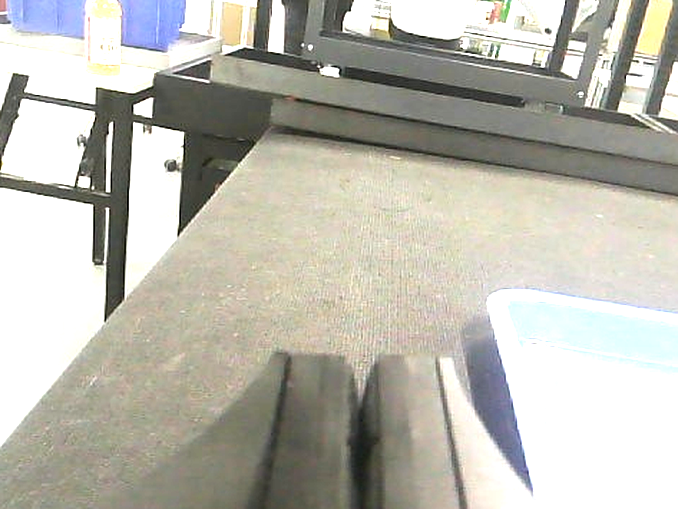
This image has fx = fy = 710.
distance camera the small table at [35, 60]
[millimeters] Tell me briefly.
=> It's roughly 1351 millimetres from the lens.
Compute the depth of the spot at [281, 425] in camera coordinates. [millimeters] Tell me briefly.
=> Around 90 millimetres.
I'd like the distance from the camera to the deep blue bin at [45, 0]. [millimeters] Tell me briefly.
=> It's about 1392 millimetres away.
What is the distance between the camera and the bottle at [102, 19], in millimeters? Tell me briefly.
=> The bottle at [102, 19] sits about 1266 millimetres away.
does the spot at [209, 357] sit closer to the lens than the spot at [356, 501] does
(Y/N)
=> N
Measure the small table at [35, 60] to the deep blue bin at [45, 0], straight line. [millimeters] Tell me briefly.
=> That's roughly 135 millimetres.
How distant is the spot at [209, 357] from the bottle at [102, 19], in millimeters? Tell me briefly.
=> It comes to 1032 millimetres.
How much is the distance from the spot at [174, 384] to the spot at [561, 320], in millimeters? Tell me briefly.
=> 263 millimetres or so.
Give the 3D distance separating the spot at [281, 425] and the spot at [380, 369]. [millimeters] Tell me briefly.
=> I get 21 millimetres.
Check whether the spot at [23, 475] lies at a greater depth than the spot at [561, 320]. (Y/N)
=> N
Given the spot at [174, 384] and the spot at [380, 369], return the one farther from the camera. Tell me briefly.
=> The spot at [174, 384], I'd say.
